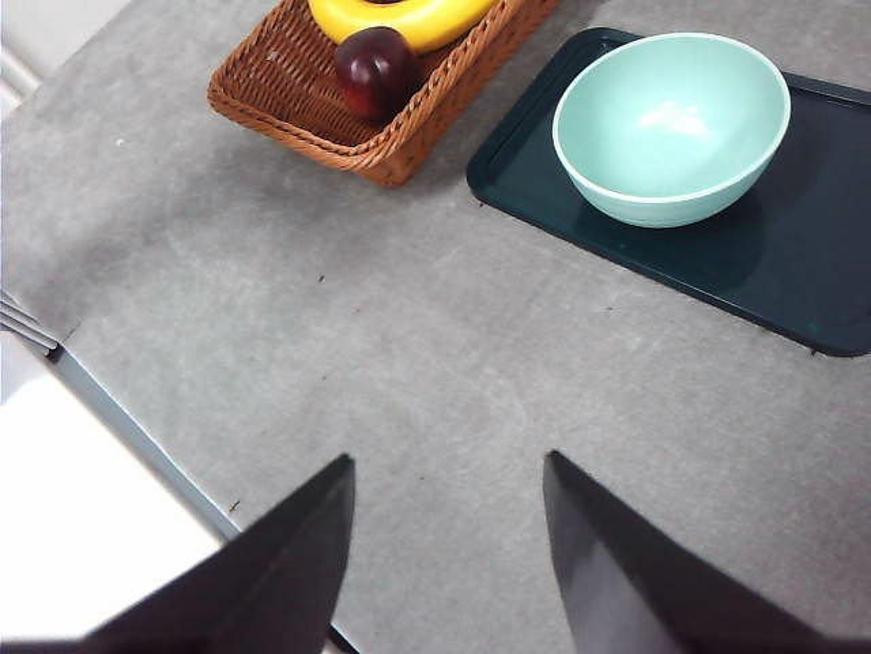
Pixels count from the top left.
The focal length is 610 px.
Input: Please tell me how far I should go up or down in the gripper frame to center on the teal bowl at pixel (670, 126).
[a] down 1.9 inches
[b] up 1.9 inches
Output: b
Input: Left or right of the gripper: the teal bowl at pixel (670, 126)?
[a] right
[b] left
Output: a
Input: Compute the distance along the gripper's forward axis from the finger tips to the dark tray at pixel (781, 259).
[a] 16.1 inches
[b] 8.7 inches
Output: b
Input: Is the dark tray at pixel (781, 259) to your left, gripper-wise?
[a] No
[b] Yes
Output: a
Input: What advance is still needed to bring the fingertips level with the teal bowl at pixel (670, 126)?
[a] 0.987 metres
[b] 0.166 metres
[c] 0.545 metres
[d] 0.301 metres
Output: d
